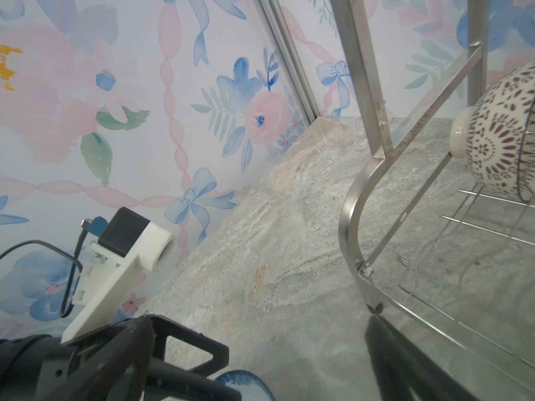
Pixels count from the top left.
Operator check: the white lattice bowl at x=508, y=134 left or right of TCP? Answer: Right
Left/right offset of the dish rack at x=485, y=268 with respect to the end effector? Answer: 22.5 cm to the right
Is it an upward or downward move in the gripper's image to point at the white lattice bowl? Answer: Up
